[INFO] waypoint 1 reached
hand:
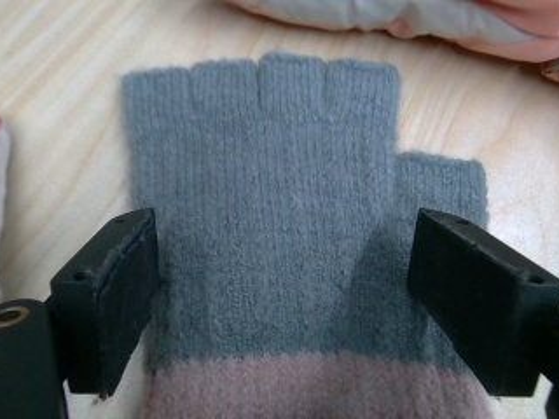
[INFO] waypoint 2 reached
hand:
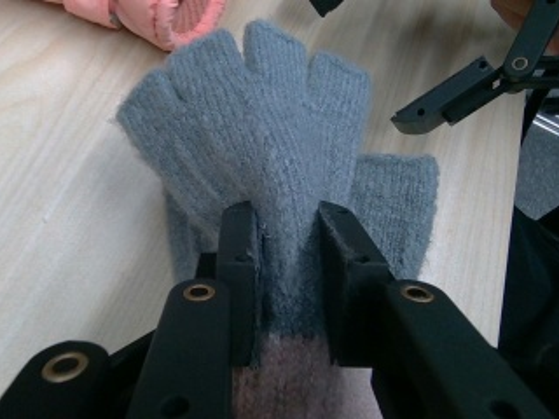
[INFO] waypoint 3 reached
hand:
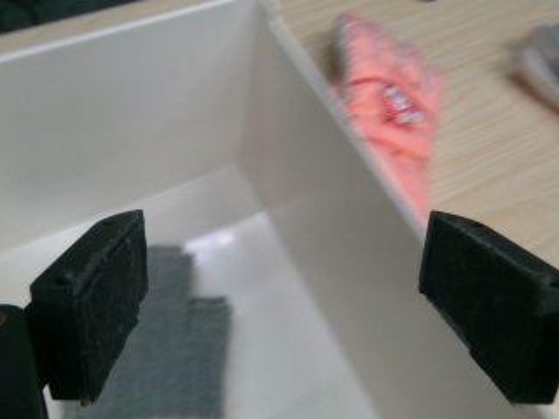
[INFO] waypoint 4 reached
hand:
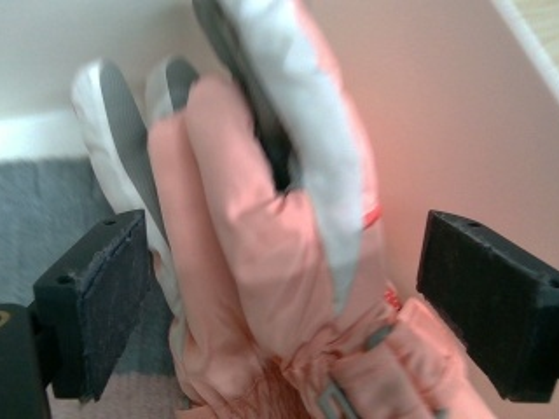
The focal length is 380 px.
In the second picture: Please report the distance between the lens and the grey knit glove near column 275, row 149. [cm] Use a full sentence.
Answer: The grey knit glove near column 275, row 149 is at a depth of 10.3 centimetres.
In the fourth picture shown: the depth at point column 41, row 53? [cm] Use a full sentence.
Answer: The distance from the camera to point column 41, row 53 is 16.2 centimetres.
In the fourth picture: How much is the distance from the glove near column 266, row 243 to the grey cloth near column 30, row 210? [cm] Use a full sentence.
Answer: Measured in 3D, the distance from the glove near column 266, row 243 to the grey cloth near column 30, row 210 is 15.2 centimetres.
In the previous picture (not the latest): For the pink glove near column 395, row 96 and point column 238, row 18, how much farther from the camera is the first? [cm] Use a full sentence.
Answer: The extra depth of the pink glove near column 395, row 96 over point column 238, row 18 is 13.0 centimetres.
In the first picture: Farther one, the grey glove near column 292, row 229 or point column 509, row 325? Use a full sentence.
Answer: Between the grey glove near column 292, row 229 and point column 509, row 325, the more distant from the lens is the grey glove near column 292, row 229.
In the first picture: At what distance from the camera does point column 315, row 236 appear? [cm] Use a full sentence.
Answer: The depth of point column 315, row 236 is 11.7 centimetres.
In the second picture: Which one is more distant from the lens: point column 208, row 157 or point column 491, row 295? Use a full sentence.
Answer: Of point column 208, row 157 and point column 491, row 295, the one farther from the camera is point column 491, row 295.
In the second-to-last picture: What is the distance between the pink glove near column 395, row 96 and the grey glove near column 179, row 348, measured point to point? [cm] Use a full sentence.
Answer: Measured in 3D, the distance from the pink glove near column 395, row 96 to the grey glove near column 179, row 348 is 24.7 centimetres.
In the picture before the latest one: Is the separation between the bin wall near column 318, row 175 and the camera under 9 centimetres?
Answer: No
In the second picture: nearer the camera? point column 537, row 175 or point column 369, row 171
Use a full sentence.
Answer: Of point column 537, row 175 and point column 369, row 171, the shallower in depth is point column 369, row 171.
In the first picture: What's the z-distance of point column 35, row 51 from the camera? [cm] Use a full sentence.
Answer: Point column 35, row 51 lies at roughly 13.5 centimetres from the camera.
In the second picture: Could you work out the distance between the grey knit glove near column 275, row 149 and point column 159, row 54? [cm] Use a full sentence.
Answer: Taking depth into account, the grey knit glove near column 275, row 149 and point column 159, row 54 are 12.4 centimetres apart.
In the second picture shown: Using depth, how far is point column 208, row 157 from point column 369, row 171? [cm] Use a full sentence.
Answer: The distance separating point column 208, row 157 and point column 369, row 171 is roughly 5.1 centimetres.
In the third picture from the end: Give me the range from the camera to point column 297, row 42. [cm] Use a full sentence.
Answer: Relative to the camera, point column 297, row 42 sits at a depth of 13.9 centimetres.
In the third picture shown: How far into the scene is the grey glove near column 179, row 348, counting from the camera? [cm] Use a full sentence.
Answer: From where the picture was taken, the grey glove near column 179, row 348 is about 22.9 centimetres away.
